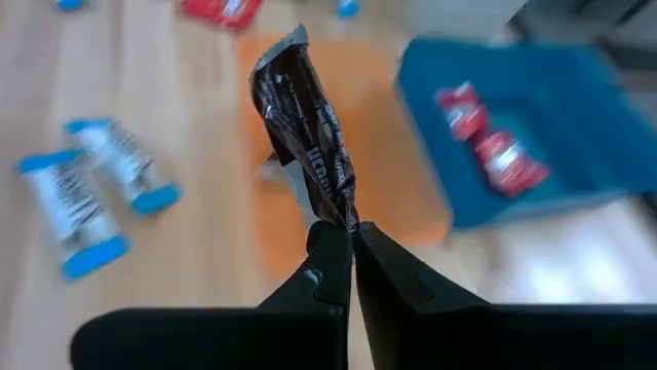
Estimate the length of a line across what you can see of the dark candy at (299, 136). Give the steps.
Real size ≈ 2.2 cm
Endpoints: (272, 145), (338, 124)
Size in the image = √((338 − 272)² + (145 − 124)²) = 69 px
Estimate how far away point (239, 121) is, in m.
0.300
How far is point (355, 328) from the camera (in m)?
0.237
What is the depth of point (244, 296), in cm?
22.8
